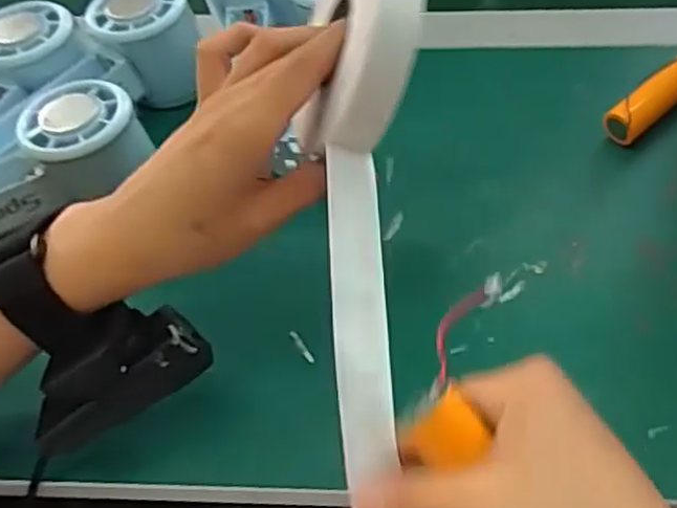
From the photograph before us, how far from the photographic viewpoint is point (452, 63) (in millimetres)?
464

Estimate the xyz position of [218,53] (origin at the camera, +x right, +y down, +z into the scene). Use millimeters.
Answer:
(-48, -87, 332)

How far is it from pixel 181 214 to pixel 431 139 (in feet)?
0.589

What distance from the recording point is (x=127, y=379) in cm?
32.2

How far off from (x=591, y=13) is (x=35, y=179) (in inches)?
14.08

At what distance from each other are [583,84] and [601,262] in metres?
0.133

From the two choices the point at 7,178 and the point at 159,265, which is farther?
the point at 7,178

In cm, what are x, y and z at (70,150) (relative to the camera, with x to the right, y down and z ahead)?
(-13.0, -5.3, 40.5)

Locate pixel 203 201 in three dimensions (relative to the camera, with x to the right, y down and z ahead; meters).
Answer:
(-0.049, -0.020, 0.296)

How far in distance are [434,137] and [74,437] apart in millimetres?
242

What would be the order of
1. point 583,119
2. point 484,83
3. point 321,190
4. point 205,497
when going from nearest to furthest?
point 321,190 < point 205,497 < point 583,119 < point 484,83

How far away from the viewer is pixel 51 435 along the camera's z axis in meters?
0.330

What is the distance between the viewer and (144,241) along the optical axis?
1.007 ft

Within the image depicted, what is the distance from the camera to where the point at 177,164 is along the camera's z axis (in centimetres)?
30.0

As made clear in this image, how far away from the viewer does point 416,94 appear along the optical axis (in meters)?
0.449

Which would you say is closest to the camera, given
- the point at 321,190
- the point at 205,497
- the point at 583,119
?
the point at 321,190

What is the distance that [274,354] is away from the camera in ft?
1.210

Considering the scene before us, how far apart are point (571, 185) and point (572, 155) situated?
2.2 centimetres

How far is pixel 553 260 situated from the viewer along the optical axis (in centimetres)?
35.6

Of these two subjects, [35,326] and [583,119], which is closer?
[35,326]

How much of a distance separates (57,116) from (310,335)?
6.95 inches

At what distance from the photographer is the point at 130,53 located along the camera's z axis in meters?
0.459
